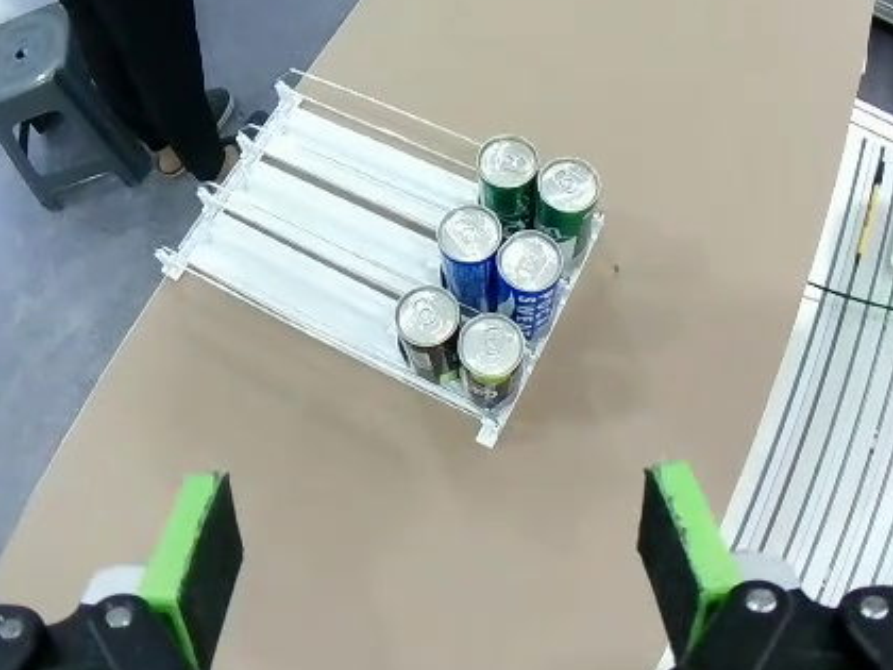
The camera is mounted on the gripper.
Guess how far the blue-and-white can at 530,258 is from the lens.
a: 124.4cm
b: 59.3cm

b

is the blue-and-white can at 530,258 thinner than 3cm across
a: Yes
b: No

b

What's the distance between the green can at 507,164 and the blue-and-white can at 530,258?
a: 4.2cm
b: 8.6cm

b

